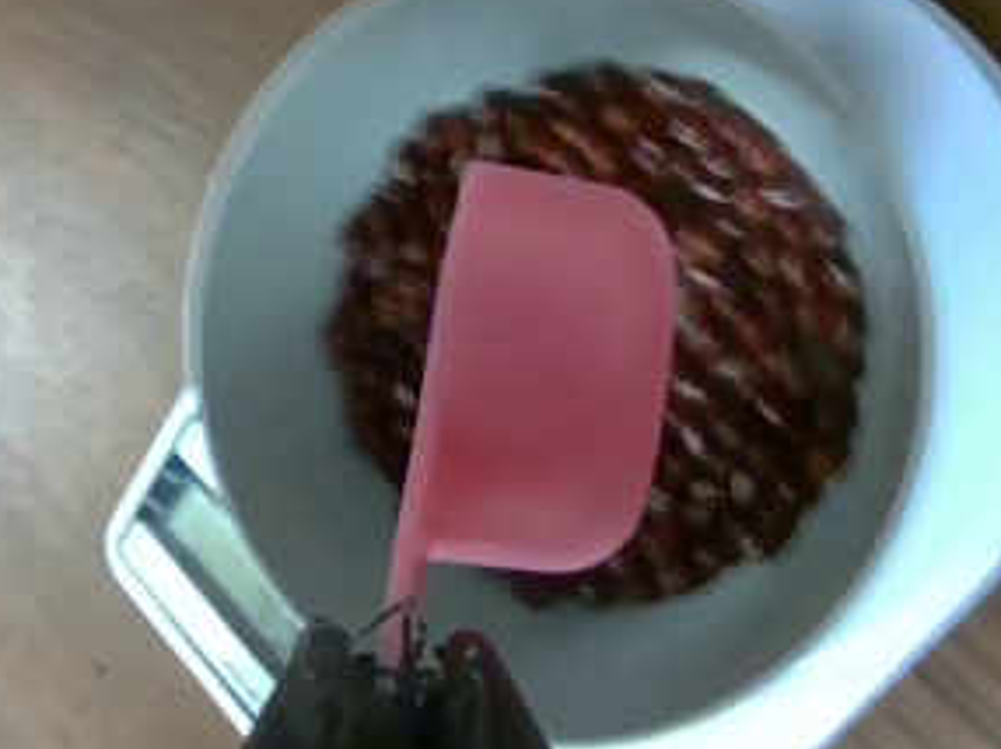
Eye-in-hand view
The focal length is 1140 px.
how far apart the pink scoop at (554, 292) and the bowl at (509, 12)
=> 3.1 inches.
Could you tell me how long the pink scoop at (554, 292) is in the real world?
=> 1.7 inches.
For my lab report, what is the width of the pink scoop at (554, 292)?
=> 1.0 inches.
